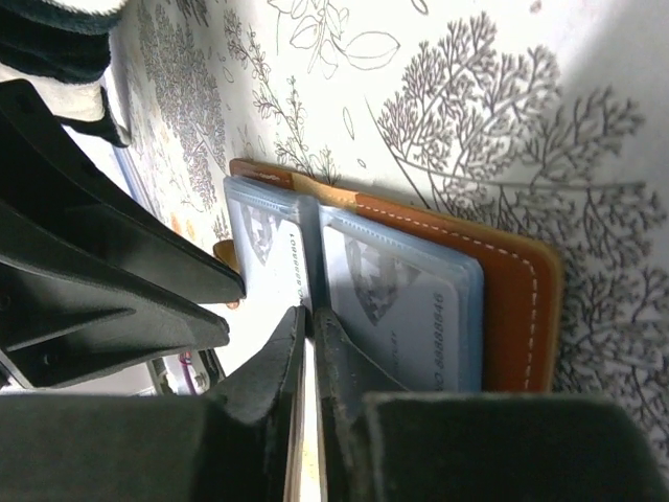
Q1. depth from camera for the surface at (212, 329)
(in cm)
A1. 16.6 cm from the camera.

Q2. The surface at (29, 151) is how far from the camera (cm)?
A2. Depth: 16.2 cm.

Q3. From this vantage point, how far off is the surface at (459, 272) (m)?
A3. I'd estimate 0.088 m.

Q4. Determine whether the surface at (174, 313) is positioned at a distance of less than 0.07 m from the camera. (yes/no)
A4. no

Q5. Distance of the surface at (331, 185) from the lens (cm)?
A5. The surface at (331, 185) sits about 13.5 cm away.

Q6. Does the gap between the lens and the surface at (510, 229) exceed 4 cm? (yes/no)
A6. yes

